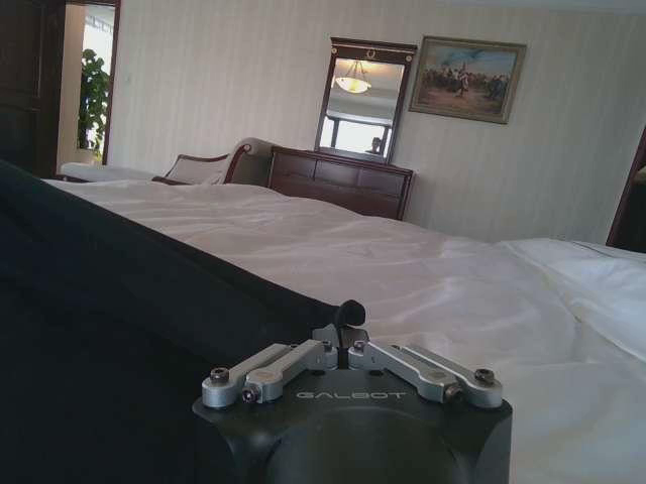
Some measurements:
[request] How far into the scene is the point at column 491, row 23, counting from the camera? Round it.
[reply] 3.09 m
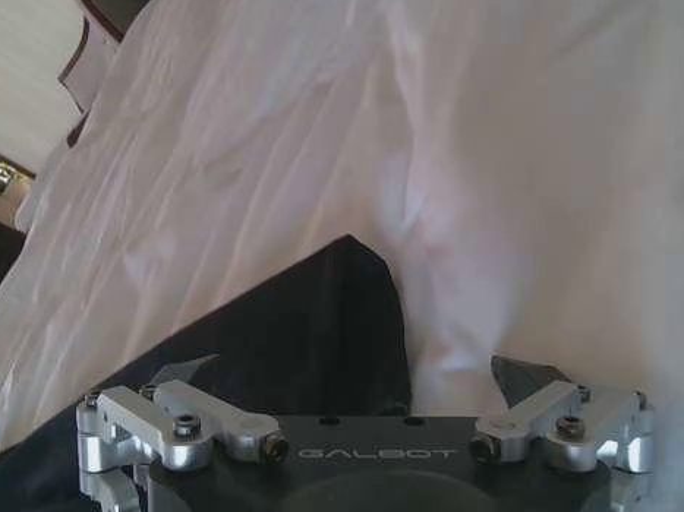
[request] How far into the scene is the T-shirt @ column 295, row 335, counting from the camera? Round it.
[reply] 0.27 m
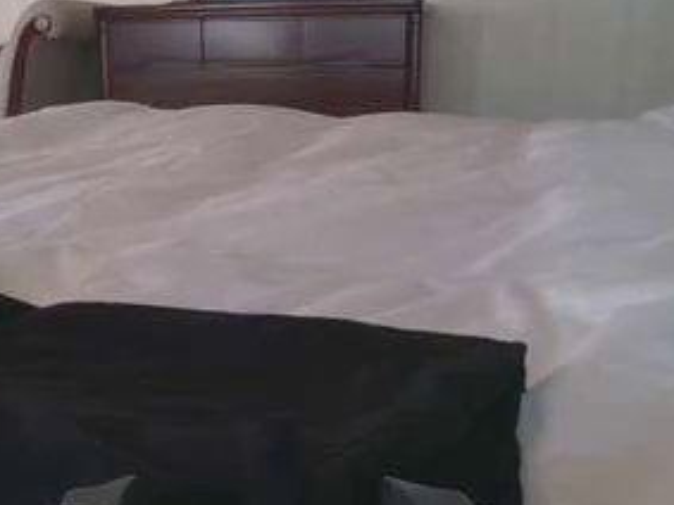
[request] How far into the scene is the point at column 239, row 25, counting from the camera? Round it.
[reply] 3.25 m
